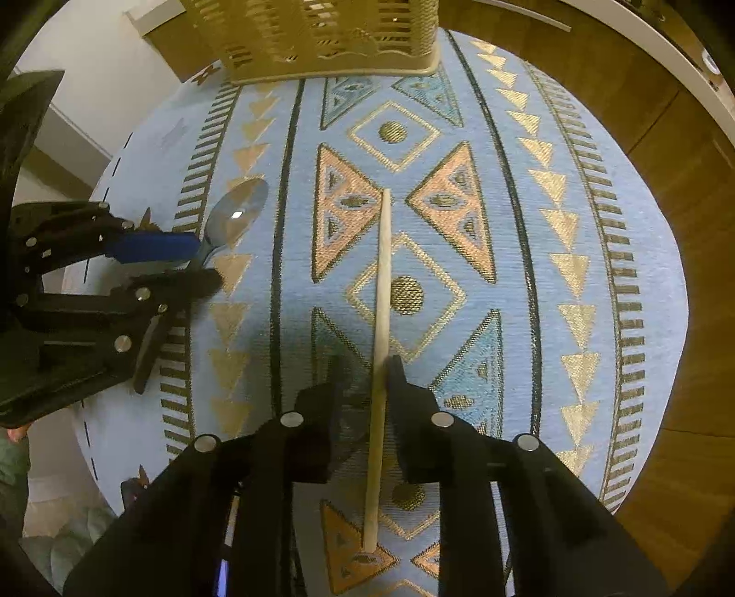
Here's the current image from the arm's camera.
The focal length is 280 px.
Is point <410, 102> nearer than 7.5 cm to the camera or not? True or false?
False
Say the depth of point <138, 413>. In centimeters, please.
~14.5 cm
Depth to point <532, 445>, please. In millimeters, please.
~61 mm
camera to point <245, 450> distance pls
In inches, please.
~2.7 in
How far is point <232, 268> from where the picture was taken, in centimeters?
~15.3 cm
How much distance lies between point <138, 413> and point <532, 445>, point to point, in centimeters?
~23.5 cm
